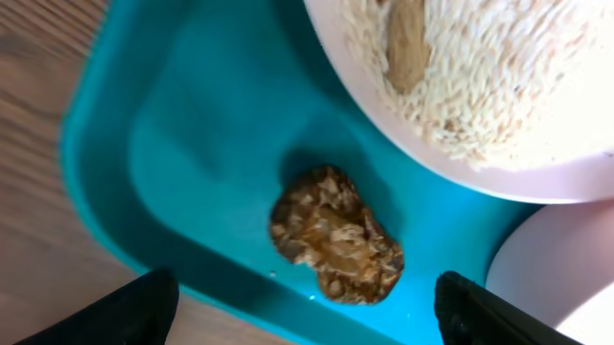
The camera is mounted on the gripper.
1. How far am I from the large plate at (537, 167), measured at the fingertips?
My estimate: 3.9 in.
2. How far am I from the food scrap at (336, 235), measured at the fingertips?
My estimate: 0.9 in.
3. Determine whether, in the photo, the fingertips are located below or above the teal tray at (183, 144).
The fingertips appear below the teal tray at (183, 144) in the photo.
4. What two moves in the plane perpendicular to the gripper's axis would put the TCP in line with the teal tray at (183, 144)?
The gripper should go 1.8 in left and 1.2 in up.
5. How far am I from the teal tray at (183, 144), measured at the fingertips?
My estimate: 2.7 in.
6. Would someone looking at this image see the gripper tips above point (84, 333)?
Yes.
